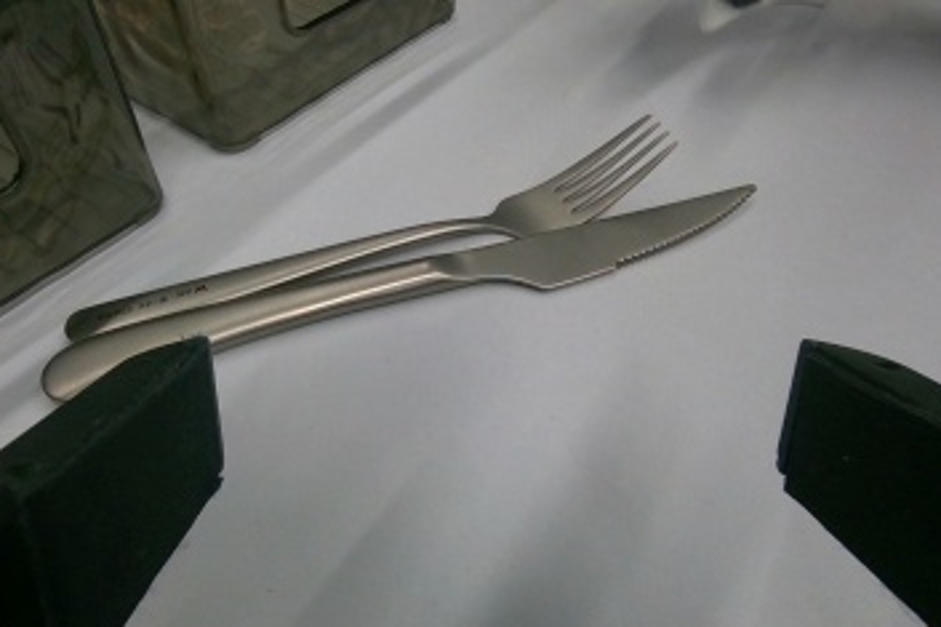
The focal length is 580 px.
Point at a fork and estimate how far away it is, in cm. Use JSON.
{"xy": [574, 196], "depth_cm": 20.7}
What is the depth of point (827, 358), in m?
0.075
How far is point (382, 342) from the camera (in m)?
0.162
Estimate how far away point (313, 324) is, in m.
0.164
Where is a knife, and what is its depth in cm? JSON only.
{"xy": [547, 260], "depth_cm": 18.2}
